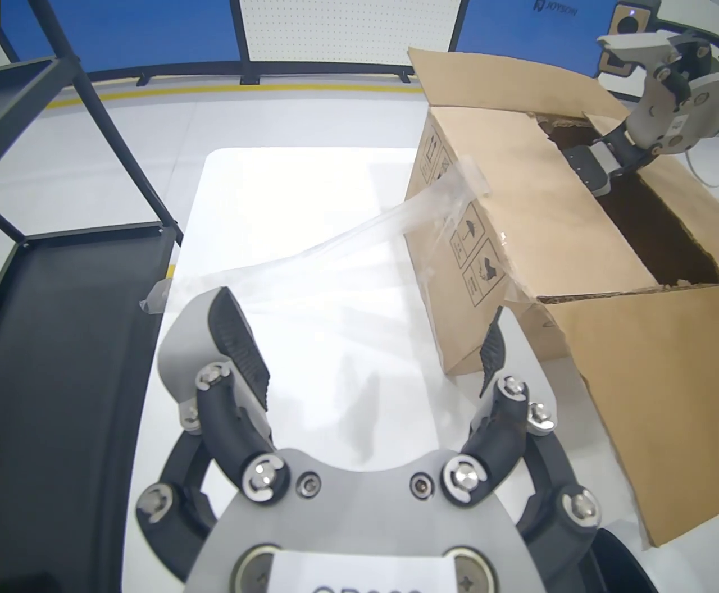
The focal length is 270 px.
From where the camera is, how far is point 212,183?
41.5 cm

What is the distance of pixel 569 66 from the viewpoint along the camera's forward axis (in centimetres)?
216.9

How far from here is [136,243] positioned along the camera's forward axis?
0.601m

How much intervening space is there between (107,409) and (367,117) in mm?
2028

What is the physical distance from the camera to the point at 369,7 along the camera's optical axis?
1.699 m

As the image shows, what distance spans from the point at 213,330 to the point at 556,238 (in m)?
0.217

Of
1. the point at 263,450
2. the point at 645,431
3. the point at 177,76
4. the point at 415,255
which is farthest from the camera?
the point at 177,76

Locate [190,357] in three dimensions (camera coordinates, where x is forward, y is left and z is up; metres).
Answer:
(0.085, 0.056, -0.020)

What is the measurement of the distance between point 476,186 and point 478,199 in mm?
14

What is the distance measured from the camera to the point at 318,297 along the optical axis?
327mm

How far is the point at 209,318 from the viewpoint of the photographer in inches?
3.65

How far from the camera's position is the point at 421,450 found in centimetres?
25.4

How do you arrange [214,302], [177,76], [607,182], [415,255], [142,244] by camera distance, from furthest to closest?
1. [177,76]
2. [142,244]
3. [415,255]
4. [607,182]
5. [214,302]

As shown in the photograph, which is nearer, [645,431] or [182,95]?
[645,431]

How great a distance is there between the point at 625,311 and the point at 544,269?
54 mm

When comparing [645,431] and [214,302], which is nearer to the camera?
[214,302]

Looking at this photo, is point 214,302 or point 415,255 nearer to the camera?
point 214,302

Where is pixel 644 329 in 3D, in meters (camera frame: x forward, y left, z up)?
(0.153, -0.171, -0.020)

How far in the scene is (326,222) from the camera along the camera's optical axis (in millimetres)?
393

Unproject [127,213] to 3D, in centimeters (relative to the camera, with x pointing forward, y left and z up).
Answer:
(113.3, 105.0, 36.7)

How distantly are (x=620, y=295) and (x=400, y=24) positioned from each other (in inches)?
100.40

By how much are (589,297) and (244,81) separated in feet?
8.426

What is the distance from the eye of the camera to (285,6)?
1.613 metres
